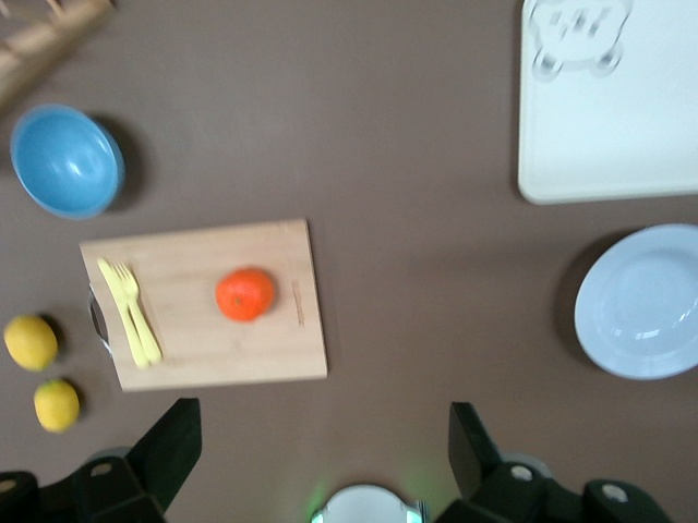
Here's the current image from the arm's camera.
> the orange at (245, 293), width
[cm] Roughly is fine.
The estimated width of the orange at (245, 293) is 8 centimetres.
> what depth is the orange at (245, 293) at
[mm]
The camera is separated from the orange at (245, 293) by 551 millimetres.
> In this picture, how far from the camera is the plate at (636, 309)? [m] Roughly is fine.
The distance from the camera to the plate at (636, 309) is 0.59 metres.
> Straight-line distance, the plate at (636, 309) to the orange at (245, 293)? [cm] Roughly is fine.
Measured point to point, the plate at (636, 309) and the orange at (245, 293) are 54 centimetres apart.
